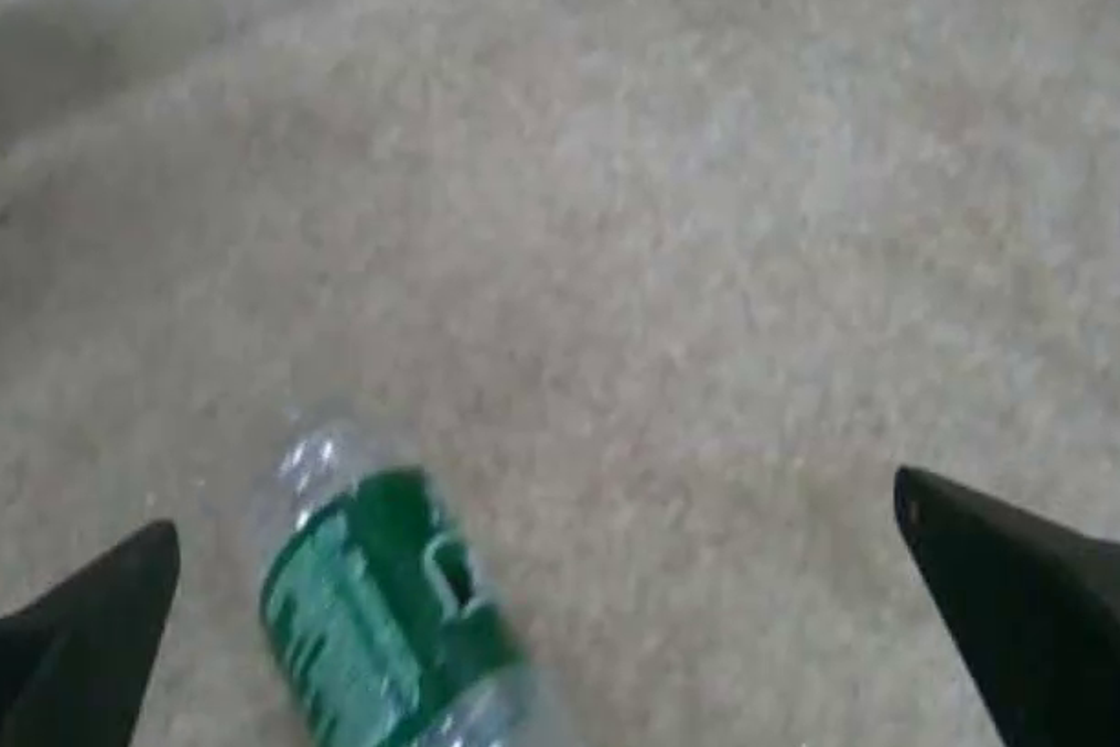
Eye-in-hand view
Question: What would you say the width of the green label is?
Answer: 2.1 in.

Question: If I'm looking through this camera, how far away is the green label?
Answer: 8.8 in.

